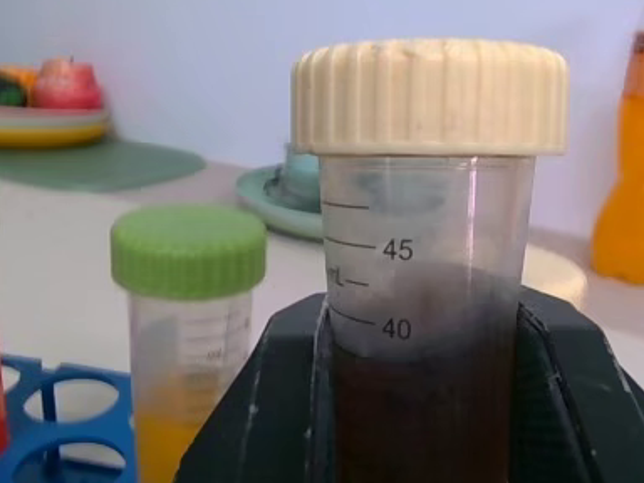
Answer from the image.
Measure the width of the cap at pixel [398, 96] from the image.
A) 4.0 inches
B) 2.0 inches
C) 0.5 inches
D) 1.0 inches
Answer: C
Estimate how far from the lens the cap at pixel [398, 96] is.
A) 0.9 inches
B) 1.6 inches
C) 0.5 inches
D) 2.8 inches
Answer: D
